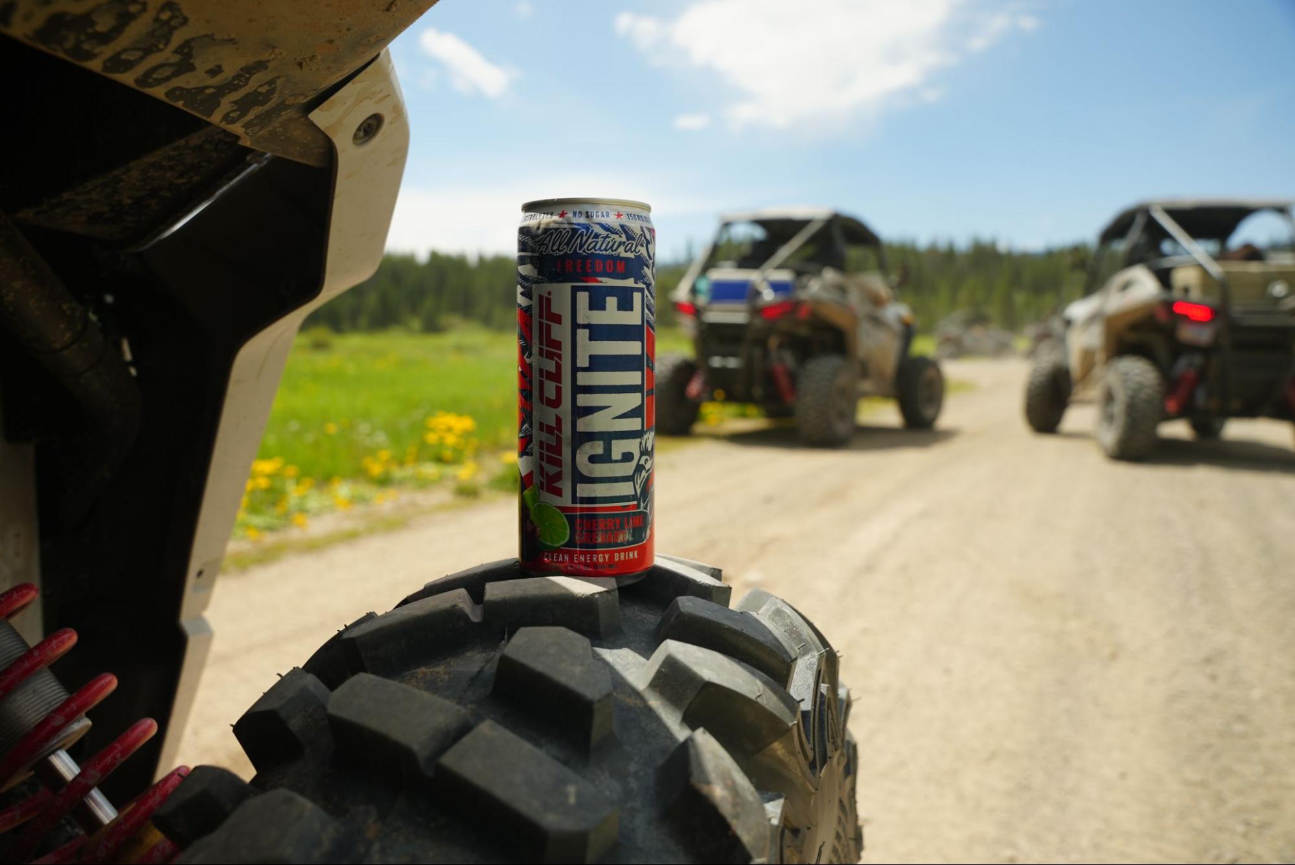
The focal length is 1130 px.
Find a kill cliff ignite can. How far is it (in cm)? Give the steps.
Location: (587, 384)
Endpoints: (584, 198), (587, 573)
Apparent span = √((587 - 584)² + (573 - 198)²) = 375 px
Physical span ≈ 15.5 cm
Distance = focal length · physical span / apparent span = 1130 · 15.5 / 375 = 46.7 cm
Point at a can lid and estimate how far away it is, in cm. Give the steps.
Location: (585, 201)
Endpoints: (522, 204), (650, 204)
Apparent span = 650 - 522 = 128 px
Physical span ≈ 5.3 cm
Distance = focal length · physical span / apparent span = 1130 · 5.3 / 128 = 46.8 cm
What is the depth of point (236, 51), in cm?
41.7
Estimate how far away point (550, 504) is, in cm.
47.0
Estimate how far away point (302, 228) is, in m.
0.47
